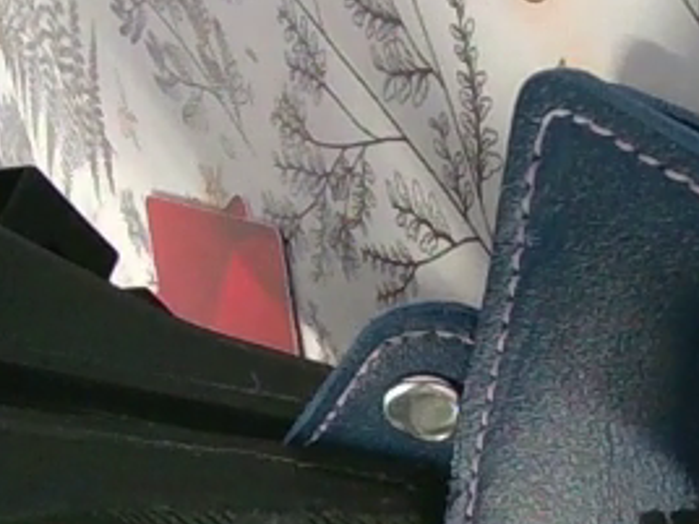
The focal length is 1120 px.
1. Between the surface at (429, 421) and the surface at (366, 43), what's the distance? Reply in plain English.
approx 6.2cm
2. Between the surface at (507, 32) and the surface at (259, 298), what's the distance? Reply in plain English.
approx 11.0cm
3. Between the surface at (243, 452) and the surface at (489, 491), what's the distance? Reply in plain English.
approx 3.0cm
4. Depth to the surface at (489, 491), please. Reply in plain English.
I'd estimate 11.4cm.
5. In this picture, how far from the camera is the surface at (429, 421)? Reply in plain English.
Around 12.5cm.
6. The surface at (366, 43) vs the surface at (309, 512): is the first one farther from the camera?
Yes.
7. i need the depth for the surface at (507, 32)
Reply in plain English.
Its depth is about 12.8cm.
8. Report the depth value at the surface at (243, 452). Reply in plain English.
I'd estimate 13.0cm.
